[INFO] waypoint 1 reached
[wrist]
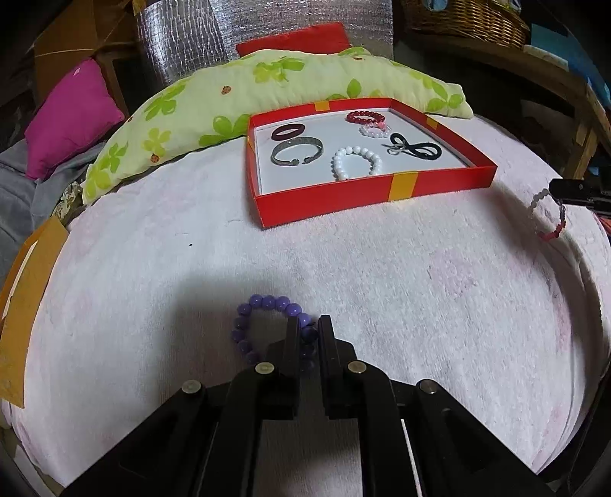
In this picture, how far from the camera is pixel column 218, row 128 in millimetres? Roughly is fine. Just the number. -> 329
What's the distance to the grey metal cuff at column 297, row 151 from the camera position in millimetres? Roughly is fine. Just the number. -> 272
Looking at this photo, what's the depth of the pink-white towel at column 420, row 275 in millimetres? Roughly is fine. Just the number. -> 149
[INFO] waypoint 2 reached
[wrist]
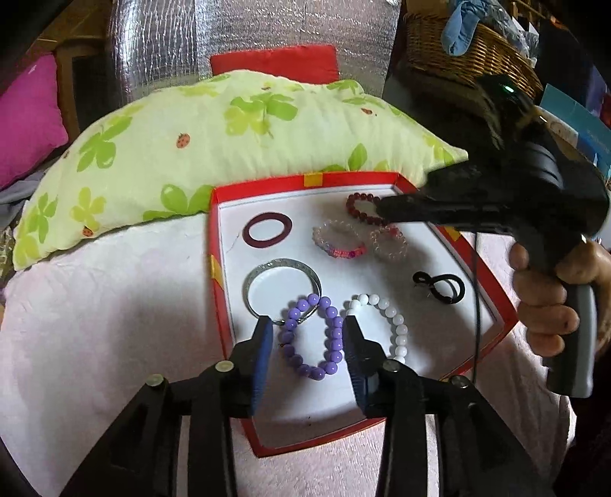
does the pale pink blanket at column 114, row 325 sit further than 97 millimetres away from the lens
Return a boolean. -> true
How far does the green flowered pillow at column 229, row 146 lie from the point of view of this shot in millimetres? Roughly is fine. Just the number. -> 237
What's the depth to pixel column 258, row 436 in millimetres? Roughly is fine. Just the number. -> 120
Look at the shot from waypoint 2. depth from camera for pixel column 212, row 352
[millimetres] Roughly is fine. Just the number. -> 160
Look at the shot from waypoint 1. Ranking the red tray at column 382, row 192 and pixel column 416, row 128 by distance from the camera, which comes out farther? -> pixel column 416, row 128
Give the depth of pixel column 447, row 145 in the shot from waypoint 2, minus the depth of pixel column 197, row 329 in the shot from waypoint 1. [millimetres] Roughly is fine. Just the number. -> 220
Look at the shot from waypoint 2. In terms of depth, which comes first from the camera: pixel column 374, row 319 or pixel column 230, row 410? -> pixel column 230, row 410
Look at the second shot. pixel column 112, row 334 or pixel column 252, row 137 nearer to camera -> pixel column 112, row 334
